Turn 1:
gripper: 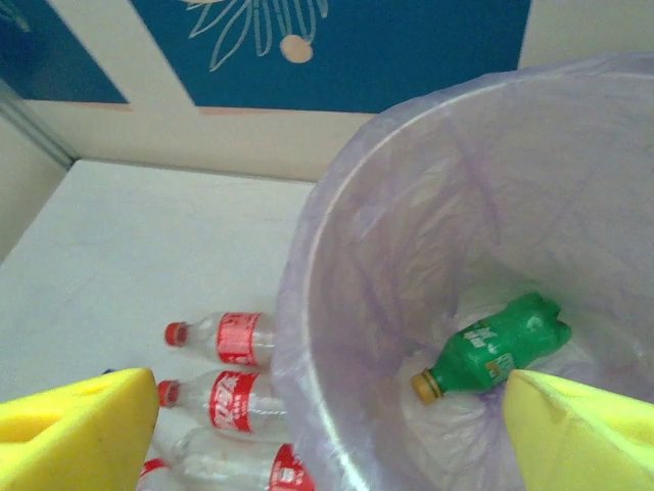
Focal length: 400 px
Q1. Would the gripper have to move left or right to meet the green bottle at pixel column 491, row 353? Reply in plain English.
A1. For the green bottle at pixel column 491, row 353, it's right.

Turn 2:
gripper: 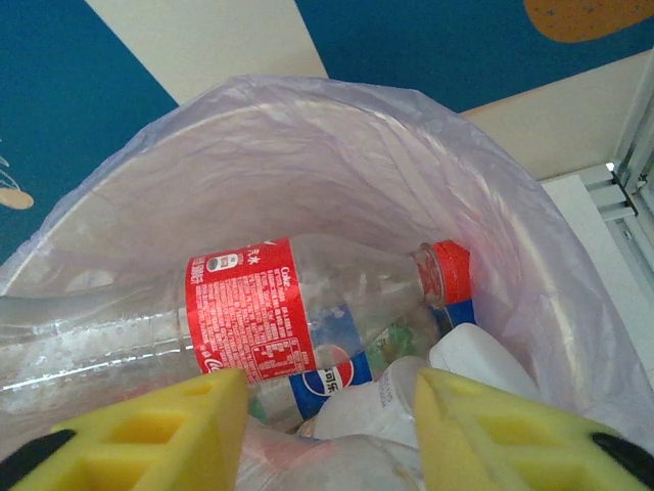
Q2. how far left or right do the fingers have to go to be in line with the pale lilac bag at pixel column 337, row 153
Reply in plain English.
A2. 0.4 cm right, more or less.

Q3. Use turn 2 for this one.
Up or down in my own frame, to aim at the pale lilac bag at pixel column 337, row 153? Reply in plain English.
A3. Up in the wrist-cam view.

